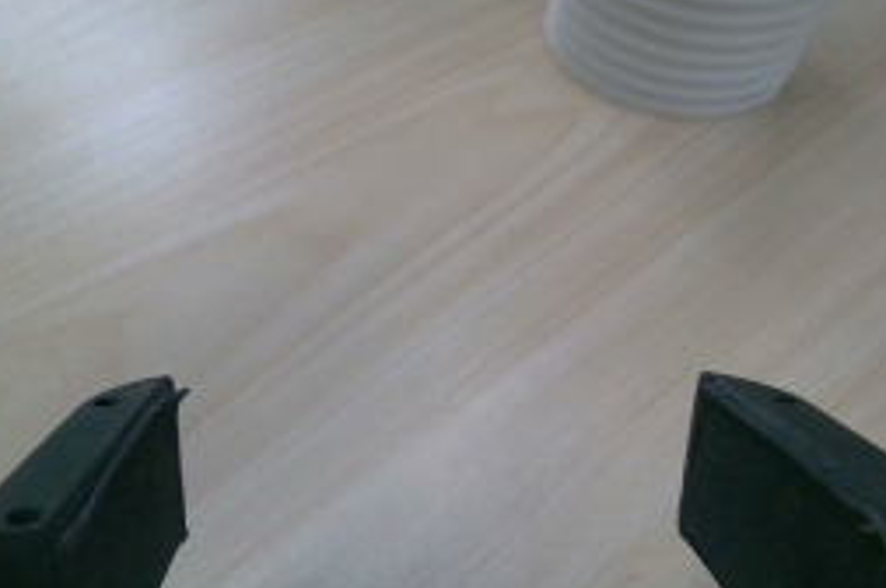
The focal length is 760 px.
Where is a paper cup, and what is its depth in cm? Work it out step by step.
Position in the image: (677, 29)
Endpoints: (548, 36), (810, 36)
Apparent size = 810 - 548 = 262 px
Actual size ≈ 6.9 cm
Distance = focal length × actual size / apparent size = 760 × 6.9 / 262 = 20.0 cm
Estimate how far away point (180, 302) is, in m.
0.168
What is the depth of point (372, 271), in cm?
17.5
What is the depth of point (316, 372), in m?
0.159
